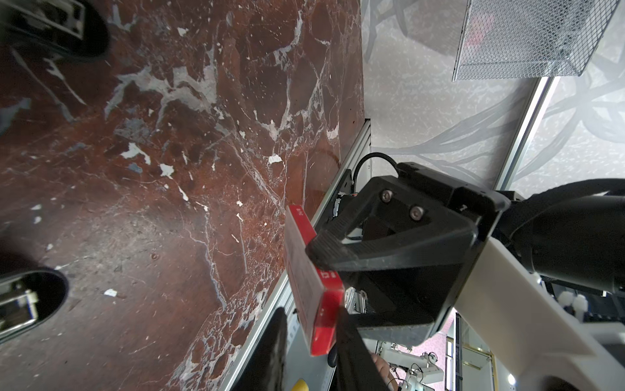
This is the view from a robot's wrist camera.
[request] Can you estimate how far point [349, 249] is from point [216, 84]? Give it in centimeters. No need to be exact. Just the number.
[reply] 18
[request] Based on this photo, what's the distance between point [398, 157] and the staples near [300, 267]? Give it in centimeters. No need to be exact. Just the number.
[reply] 68
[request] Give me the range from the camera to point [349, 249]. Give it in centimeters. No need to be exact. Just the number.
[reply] 10
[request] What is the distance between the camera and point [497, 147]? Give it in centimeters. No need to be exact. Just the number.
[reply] 57
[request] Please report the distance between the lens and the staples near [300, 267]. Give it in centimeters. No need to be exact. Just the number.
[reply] 11
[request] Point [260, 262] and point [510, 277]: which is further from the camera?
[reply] point [260, 262]
